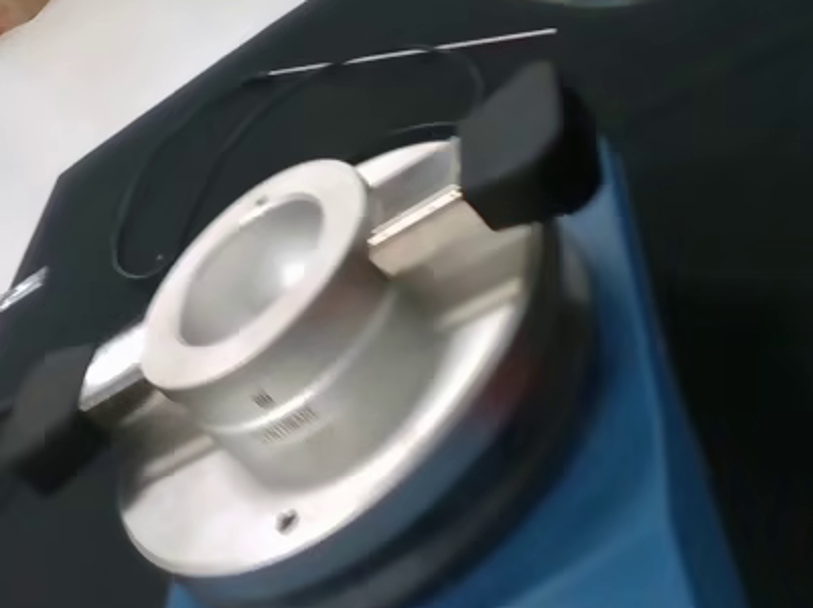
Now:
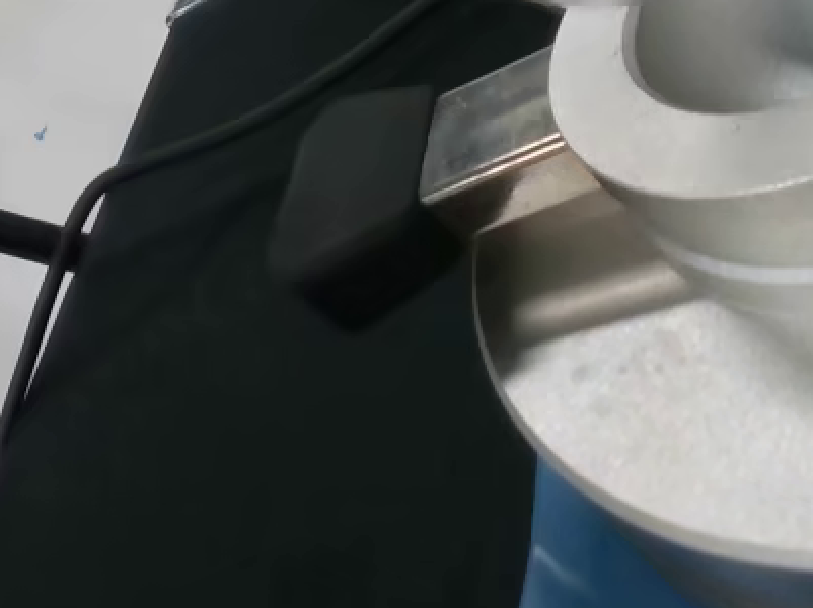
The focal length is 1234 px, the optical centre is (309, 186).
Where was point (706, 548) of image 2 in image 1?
[196, 572]
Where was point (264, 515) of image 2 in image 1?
out of view
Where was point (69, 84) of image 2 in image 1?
out of view
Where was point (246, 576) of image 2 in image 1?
out of view
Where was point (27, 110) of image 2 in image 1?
out of view
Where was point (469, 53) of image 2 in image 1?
hidden
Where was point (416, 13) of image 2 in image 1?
hidden
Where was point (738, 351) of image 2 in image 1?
[228, 473]
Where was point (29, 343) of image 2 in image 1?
out of view
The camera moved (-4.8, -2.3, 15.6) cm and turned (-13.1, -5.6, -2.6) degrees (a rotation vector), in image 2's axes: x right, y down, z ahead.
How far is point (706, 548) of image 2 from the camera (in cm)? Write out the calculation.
In image 1: (196, 572)
Lens distortion: small
Without the rotation = (196, 572) rotated by (13.1, 5.6, 2.6) degrees = (309, 274)
Shift in x = 309 - 706 = -397 px
Pixels from centre = 309 - 309 = 0 px
Depth = (focal length * move right - pixels from centre * move ahead) / shift = (1234 * (-4.8) - 0 * 15.6) / (-397) = (-5923.2 - 0) / (-397) = -5923.2 / (-397) = 14.9 cm
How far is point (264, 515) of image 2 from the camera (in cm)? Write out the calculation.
In image 1: out of view, so can't triangulate
Estimated depth ≈ 35.8 cm
